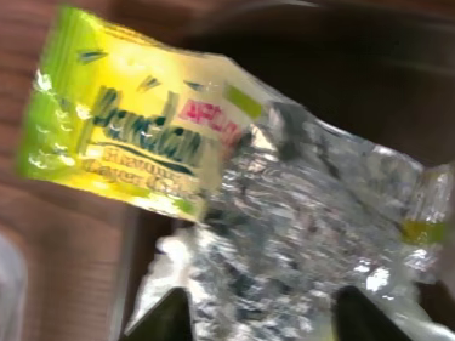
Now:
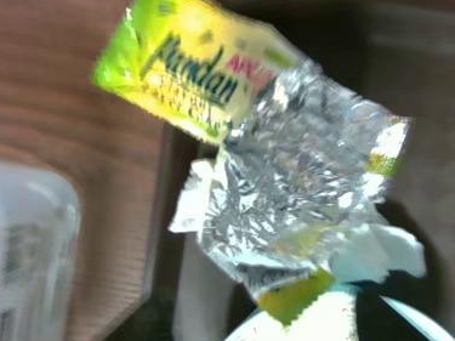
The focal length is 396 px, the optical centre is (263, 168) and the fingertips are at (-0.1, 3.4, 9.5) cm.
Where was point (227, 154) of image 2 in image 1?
[208, 235]
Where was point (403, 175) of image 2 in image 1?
[449, 243]
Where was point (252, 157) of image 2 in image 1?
[243, 231]
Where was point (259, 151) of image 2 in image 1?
[250, 220]
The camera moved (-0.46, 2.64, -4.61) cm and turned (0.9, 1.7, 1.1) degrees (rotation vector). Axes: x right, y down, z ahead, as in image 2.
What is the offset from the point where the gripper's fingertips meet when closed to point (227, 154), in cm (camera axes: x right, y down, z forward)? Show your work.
Match in image 1: (208, 235)
Lens distortion: small
Without the rotation = (208, 235) rotated by (-0.9, -1.7, -1.1) degrees = (197, 243)
Shift in y = 243 - 154 = 89 px
Pixels from centre = 243 - 168 = 75 px
Depth = (focal length × move down - pixels from centre × move ahead) / shift = (396 × 2.64 - 75 × (-4.61)) / 89 = (1045.44 - (-345.75)) / 89 = 1391.19 / 89 = 15.6 cm
Right of the camera = (x - centre x) × depth / focal length = (227 - 263) × 15.6 / 396 = -1.4 cm
Down from the camera = (y - centre y) × depth / focal length = (154 - 168) × 15.6 / 396 = -0.6 cm
From the fingertips = (right, down, depth) - fingertips = (-1.4, -0.6, 15.6) - (-0.1, 3.4, 9.5) = (-1.3, -4.0, 6.1) cm
Between the fingers? no
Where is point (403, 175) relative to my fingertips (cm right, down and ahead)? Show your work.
Match in image 1: (449, 243)
Lens distortion: small
Without the rotation = (449, 243) rotated by (-0.9, -1.7, -1.1) degrees = (437, 245)
Shift in y = 245 - 175 = 70 px
Pixels from centre = 245 - 168 = 77 px
Depth = (focal length × move down - pixels from centre × move ahead) / shift = (396 × 2.64 - 77 × (-4.61)) / 70 = (1045.44 - (-354.97)) / 70 = 1400.41 / 70 = 20.0 cm
Right of the camera = (x - centre x) × depth / focal length = (403 - 263) × 20.0 / 396 = 7.1 cm
Down from the camera = (y - centre y) × depth / focal length = (175 - 168) × 20.0 / 396 = 0.4 cm
From the fingertips = (right, down, depth) - fingertips = (7.1, 0.4, 20.0) - (-0.1, 3.4, 9.5) = (7.2, -3.0, 10.5) cm
Between the fingers? no
